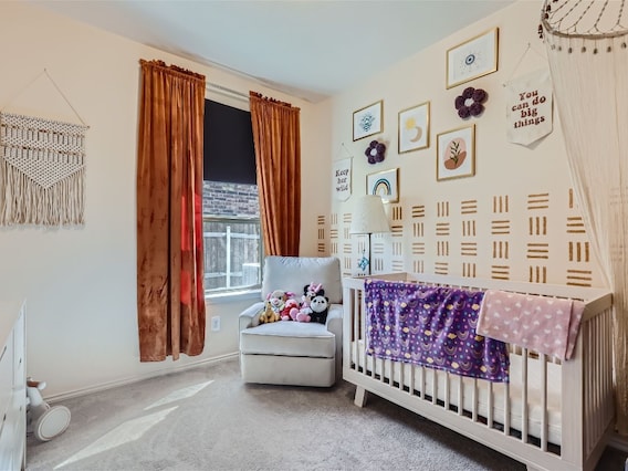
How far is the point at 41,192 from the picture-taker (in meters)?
2.10

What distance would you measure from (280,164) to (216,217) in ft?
2.55

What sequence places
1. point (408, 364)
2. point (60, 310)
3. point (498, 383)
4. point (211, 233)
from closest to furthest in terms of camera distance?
point (498, 383) → point (408, 364) → point (60, 310) → point (211, 233)

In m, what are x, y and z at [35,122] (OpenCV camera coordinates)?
(-1.68, -0.69, 2.08)

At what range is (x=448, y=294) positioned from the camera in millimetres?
1588

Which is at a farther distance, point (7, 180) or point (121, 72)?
point (121, 72)

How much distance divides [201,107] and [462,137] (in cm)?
197

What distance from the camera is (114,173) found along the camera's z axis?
2.37m

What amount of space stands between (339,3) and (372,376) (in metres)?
2.22

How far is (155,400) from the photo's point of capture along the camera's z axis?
85.0 inches

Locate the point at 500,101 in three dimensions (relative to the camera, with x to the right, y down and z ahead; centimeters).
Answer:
(115, -83, 208)

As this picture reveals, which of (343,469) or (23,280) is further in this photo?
(23,280)

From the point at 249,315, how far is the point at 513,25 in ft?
8.19

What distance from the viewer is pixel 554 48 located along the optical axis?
4.54 feet

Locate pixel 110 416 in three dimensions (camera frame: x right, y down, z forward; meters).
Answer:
(-1.17, 1.04, 1.97)

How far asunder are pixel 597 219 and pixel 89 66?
120 inches

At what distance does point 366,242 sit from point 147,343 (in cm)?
187

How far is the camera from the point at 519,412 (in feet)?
4.61

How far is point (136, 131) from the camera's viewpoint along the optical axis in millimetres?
2461

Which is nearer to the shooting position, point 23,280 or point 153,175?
point 23,280

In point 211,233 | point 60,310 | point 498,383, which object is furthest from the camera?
point 211,233

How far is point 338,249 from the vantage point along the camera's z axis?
325cm

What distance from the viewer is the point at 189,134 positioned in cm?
262
